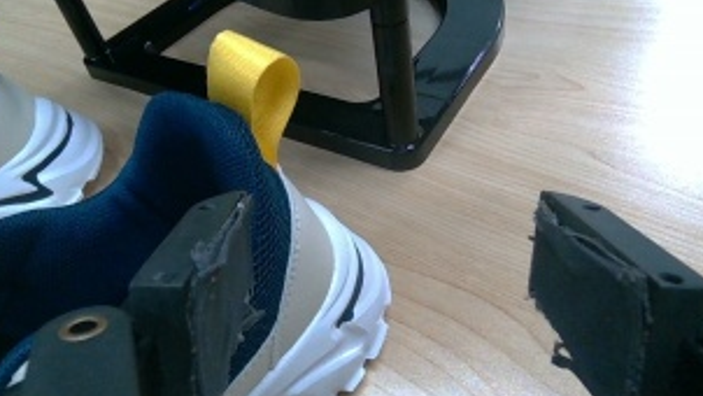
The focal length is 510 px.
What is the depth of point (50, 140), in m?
0.255
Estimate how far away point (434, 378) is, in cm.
18.0
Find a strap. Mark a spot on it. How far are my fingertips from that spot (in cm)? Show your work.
Where the fingertips would meet: at (388, 226), depth ~ 11.2 cm
Strap: at (254, 75), depth ~ 13.1 cm
Forward = object depth - fingertip depth = 13.1 - 11.2 = 1.9 cm
Right of the fingertips ~ -3.3 cm
Down from the fingertips ~ -3.8 cm
Straight-line distance = sqrt(forward**2 + right**2 + down**2) = sqrt(1.9**2 + (-3.3)**2 + (-3.8)**2) = 5.4 cm
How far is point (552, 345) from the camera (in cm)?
18.2
